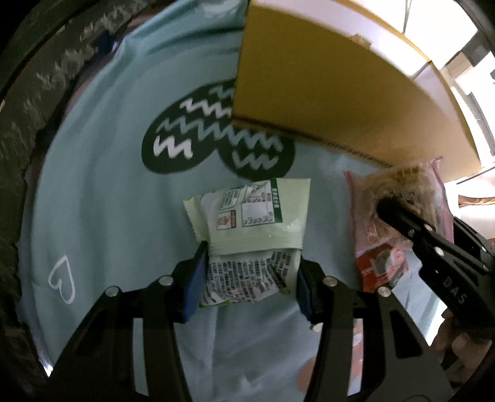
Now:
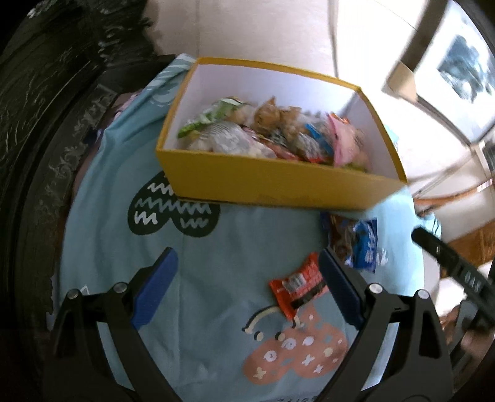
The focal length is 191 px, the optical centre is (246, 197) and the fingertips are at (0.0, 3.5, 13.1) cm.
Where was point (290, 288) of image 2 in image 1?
[381, 270]
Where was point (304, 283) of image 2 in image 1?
[394, 262]
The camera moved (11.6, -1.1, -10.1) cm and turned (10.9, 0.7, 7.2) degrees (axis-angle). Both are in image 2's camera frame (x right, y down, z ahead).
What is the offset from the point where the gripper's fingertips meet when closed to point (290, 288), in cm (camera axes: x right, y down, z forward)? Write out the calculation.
Same point in image 1: (381, 270)
Lens distortion: too large to triangulate
Depth by eye ≈ 22.5 cm
Right of the camera ≈ 5.8 cm
Down from the camera ≈ 12.0 cm
Offset = (right, down, depth) - fingertips = (5.8, 12.0, 22.5) - (0.0, 3.5, 13.1) = (5.8, 8.5, 9.4) cm
Between the fingers? no
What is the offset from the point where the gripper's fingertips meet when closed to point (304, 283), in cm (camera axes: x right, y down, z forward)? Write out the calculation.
Same point in image 1: (394, 262)
Lens distortion: too large to triangulate
Depth by eye ≈ 22.7 cm
Right of the camera ≈ 7.7 cm
Down from the camera ≈ 11.5 cm
Offset = (right, down, depth) - fingertips = (7.7, 11.5, 22.7) - (0.0, 3.5, 13.1) = (7.7, 8.0, 9.6) cm
Between the fingers? no
